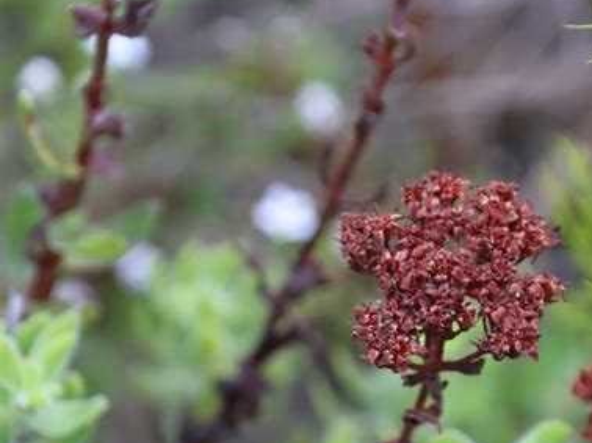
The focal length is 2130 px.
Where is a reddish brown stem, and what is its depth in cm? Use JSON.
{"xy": [295, 279], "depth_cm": 40.6}
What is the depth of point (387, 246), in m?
0.32
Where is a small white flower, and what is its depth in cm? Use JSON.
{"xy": [285, 213], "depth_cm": 53.9}
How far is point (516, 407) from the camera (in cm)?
51.2
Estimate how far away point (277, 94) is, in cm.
63.2
